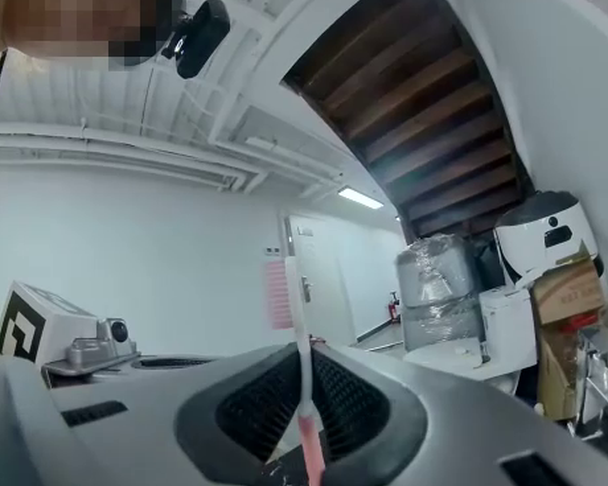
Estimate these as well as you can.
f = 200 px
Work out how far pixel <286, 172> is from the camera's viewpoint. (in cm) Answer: 255cm
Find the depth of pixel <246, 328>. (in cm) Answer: 200cm
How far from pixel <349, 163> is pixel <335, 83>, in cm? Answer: 146cm
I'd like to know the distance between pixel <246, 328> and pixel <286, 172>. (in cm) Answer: 196cm
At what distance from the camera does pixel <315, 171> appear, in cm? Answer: 255cm
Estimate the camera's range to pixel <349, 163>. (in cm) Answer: 277cm
